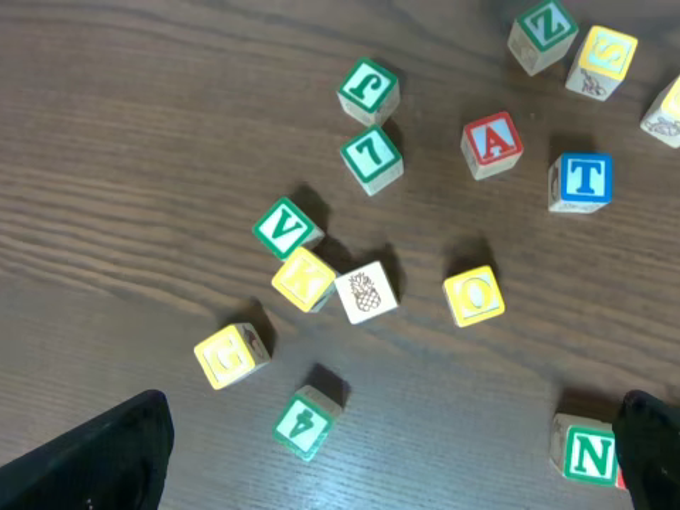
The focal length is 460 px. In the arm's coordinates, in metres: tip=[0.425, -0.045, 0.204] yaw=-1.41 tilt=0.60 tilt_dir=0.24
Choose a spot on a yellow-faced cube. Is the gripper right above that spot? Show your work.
Yellow-faced cube: pixel (472, 288)
Where the gripper would land: (402, 353)
Offset right in the image ≈ 0.041 m
Offset up in the image ≈ 0.041 m
Image right, in the arm's axes = (cos(yaw), sin(yaw)) = (cos(-1.41), sin(-1.41)) = (0.160, -0.987)
Image up, in the arm's axes = (-sin(yaw), cos(yaw)) = (0.987, 0.160)
Move = offset right × image right + offset up × image up = 0.041 × (0.160, -0.987) + 0.041 × (0.987, 0.160) = (0.047, -0.034) m
New position = tip + move = (0.425, -0.045) + (0.047, -0.034) = (0.472, -0.079) m
Length of the move = √(0.047² + (-0.034)²) = 0.058 m
Lined up (within 0.02 m)? 0.058 ≥ 0.02, so no
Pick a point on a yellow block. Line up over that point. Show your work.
Yellow block: pixel (609, 47)
Where the gripper would land: (402, 353)
Offset right in the image ≈ 0.130 m
Offset up in the image ≈ 0.193 m
Image right, in the arm's axes = (cos(yaw), sin(yaw)) = (cos(-1.41), sin(-1.41)) = (0.160, -0.987)
Image up, in the arm's axes = (-sin(yaw), cos(yaw)) = (0.987, 0.160)
Move = offset right × image right + offset up × image up = 0.130 × (0.160, -0.987) + 0.193 × (0.987, 0.160) = (0.211, -0.097) m
New position = tip + move = (0.425, -0.045) + (0.211, -0.097) = (0.636, -0.142) m
Length of the move = √(0.211² + (-0.097)²) = 0.232 m
Lined up before moving (within 0.02 m)? 0.232 ≥ 0.02, so no
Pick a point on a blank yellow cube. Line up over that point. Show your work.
Blank yellow cube: pixel (233, 354)
Where the gripper would land: (402, 353)
Offset right in the image ≈ -0.103 m
Offset up in the image ≈ 0.000 m
Image right, in the arm's axes = (cos(yaw), sin(yaw)) = (cos(-1.41), sin(-1.41)) = (0.160, -0.987)
Image up, in the arm's axes = (-sin(yaw), cos(yaw)) = (0.987, 0.160)
Move = offset right × image right + offset up × image up = -0.103 × (0.160, -0.987) + 0.000 × (0.987, 0.160) = (-0.016, 0.102) m
New position = tip + move = (0.425, -0.045) + (-0.016, 0.102) = (0.409, 0.057) m
Length of the move = √((-0.016)² + 0.102²) = 0.103 m
Lined up before moving (within 0.02 m)? 0.103 ≥ 0.02, so no
